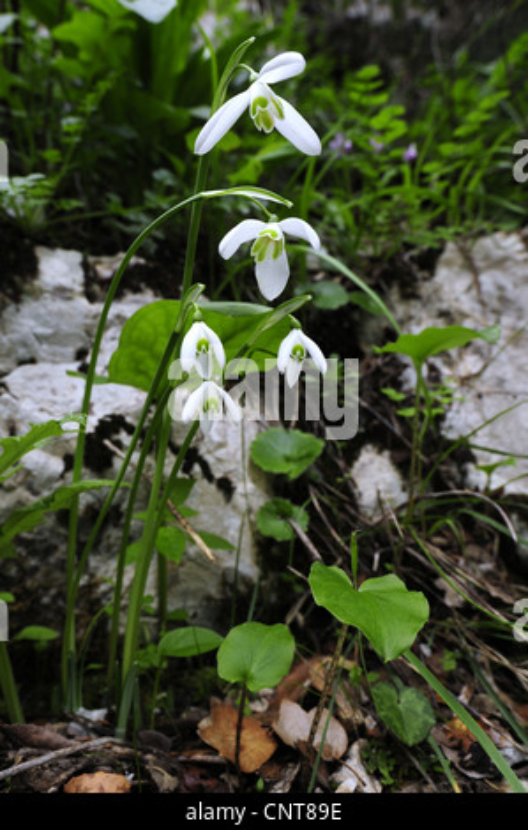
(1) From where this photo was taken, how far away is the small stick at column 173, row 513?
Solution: Roughly 27.4 cm.
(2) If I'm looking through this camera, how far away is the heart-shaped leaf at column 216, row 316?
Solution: Estimated at 22.3 cm.
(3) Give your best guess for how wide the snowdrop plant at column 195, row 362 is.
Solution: Looks like 6.5 cm.
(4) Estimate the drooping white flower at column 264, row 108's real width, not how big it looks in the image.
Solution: Something like 3.5 cm.
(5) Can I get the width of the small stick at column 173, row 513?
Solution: 0.2 cm, roughly.
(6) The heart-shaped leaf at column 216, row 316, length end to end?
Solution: Looks like 6.5 cm.
